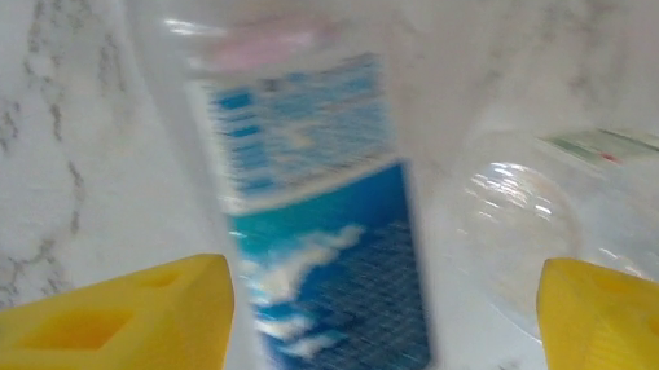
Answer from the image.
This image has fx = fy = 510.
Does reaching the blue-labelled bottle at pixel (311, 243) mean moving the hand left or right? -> Left, judging by the image.
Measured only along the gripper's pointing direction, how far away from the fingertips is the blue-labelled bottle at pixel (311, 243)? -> 1.5 centimetres or so.
